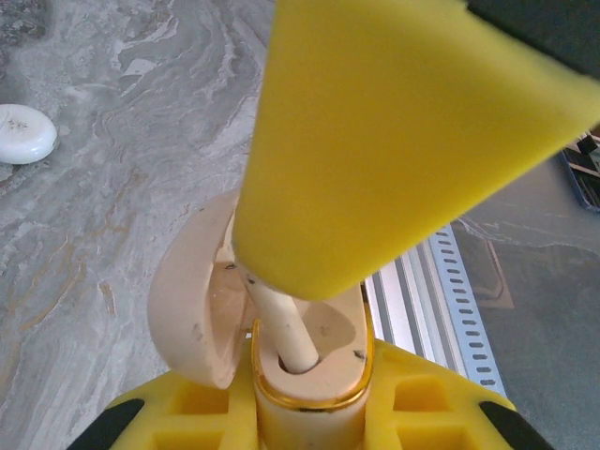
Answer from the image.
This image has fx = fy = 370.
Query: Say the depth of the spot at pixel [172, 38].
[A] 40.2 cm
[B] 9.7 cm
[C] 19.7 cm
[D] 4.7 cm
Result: [A]
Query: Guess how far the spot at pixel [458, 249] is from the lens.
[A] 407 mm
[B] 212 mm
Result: [A]
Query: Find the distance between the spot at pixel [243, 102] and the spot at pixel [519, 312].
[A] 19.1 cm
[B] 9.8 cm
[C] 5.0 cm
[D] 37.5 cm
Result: [D]
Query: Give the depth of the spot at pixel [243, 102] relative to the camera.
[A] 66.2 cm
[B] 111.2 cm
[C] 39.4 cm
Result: [C]
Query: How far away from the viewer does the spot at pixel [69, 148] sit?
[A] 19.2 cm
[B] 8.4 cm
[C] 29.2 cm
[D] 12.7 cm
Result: [C]
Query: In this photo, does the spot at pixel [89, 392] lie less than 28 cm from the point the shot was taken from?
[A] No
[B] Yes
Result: [B]
